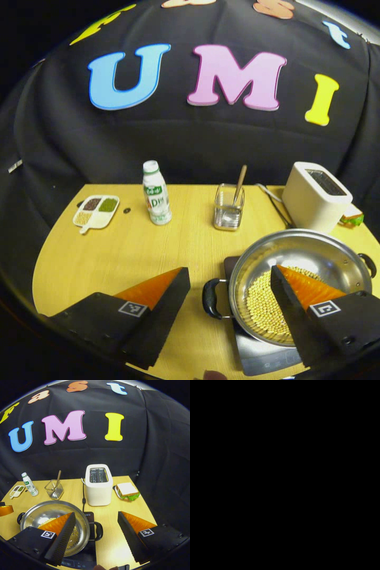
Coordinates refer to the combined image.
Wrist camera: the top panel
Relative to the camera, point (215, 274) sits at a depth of 0.341m.
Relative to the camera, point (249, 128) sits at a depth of 0.591m.
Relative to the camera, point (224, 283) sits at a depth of 0.313m.
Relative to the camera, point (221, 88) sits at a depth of 0.497m.
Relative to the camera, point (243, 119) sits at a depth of 0.570m.
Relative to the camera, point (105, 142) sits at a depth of 0.622m.
